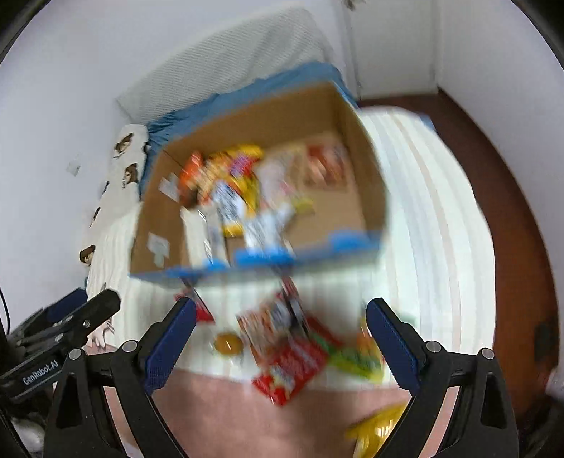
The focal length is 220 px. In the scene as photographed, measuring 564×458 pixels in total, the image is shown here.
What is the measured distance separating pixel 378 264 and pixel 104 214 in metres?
1.251

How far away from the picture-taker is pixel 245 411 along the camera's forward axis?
9.12 inches

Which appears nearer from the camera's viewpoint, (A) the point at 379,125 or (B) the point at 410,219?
(B) the point at 410,219

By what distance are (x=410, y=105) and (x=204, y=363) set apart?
194.7 cm

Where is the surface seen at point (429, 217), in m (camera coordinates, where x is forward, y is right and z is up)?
(0.253, 0.201, 0.018)

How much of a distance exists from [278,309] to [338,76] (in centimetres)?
127.0

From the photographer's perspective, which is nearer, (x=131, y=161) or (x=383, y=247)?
(x=383, y=247)

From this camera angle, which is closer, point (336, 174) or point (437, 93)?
point (336, 174)

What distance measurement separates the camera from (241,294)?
0.313 metres

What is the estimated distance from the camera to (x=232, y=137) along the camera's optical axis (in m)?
0.370

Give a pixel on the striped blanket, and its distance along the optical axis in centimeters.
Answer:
(425, 217), 25.5 centimeters

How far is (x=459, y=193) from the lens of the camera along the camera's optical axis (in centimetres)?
24.5

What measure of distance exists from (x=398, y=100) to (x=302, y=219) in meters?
1.732

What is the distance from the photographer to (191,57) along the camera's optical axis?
3.415 ft

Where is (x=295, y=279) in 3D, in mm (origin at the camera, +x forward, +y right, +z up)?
(285, 18, -66)

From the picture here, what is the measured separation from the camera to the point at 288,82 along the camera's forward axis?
1.072 m

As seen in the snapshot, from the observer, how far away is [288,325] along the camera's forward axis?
0.266 metres

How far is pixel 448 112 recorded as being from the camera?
1227 millimetres
